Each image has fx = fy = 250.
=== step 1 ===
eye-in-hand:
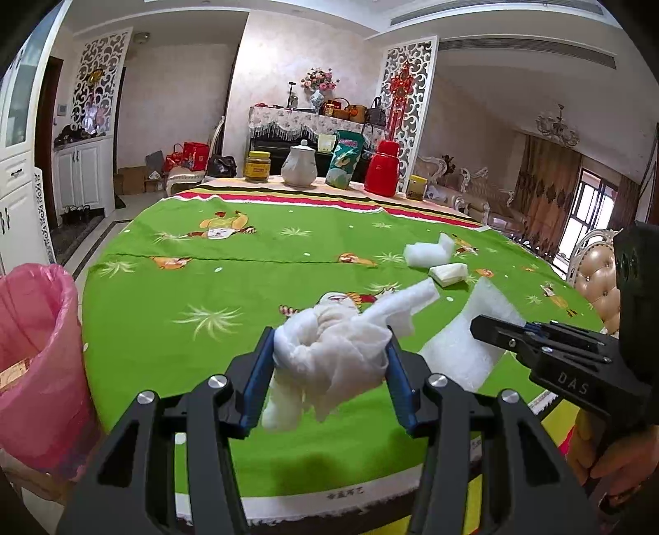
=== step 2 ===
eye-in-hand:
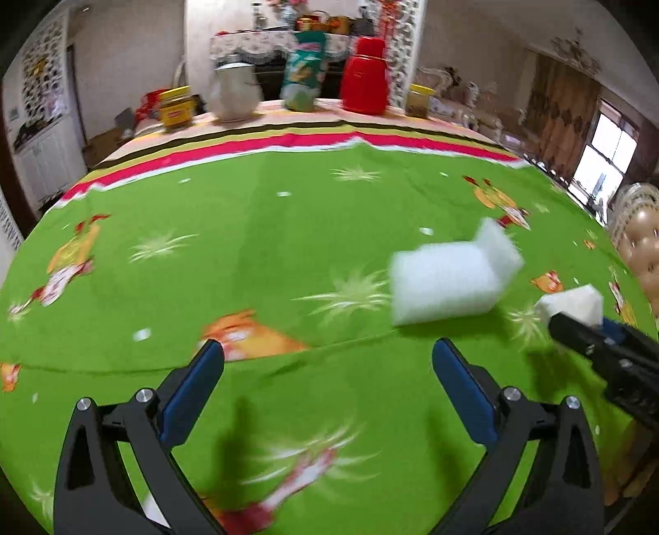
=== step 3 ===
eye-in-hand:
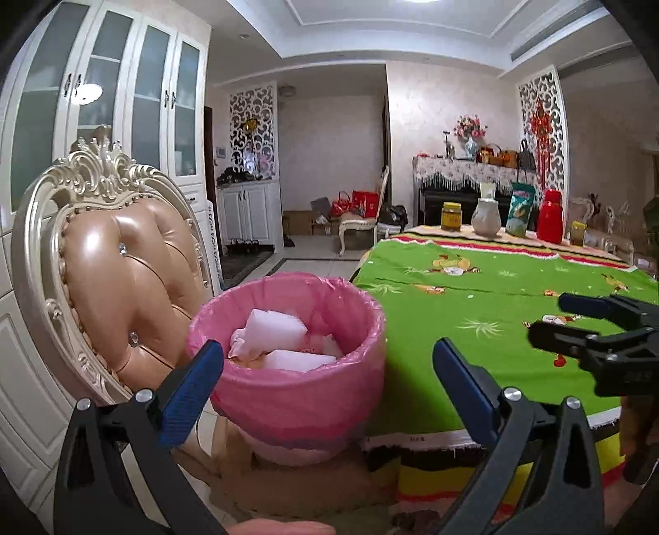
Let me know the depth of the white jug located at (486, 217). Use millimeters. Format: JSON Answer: {"result_mm": 817}
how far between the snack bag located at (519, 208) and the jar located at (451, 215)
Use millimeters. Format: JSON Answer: {"result_mm": 333}
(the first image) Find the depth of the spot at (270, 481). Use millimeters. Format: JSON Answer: {"result_mm": 119}
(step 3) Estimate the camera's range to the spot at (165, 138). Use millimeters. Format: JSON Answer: {"result_mm": 1205}
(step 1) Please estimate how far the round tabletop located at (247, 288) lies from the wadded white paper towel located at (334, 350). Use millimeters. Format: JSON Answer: {"result_mm": 229}
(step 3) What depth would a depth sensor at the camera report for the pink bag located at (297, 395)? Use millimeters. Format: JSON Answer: {"result_mm": 198}
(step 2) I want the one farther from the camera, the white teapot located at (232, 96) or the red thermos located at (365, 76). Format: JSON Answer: {"result": "red thermos"}
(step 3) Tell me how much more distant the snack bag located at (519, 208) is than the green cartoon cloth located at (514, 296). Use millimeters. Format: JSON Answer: {"result_mm": 435}
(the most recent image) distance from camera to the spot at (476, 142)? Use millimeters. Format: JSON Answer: {"result_mm": 2377}
